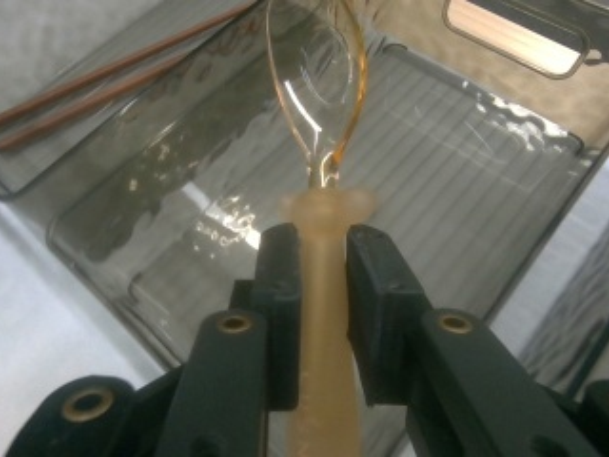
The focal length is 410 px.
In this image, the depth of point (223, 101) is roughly 8.6 in.
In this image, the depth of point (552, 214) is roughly 9.6 in.
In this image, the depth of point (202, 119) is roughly 8.2 in.
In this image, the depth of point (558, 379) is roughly 5.6 in.
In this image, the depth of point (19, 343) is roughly 8.7 in.
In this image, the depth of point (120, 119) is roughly 7.6 in.
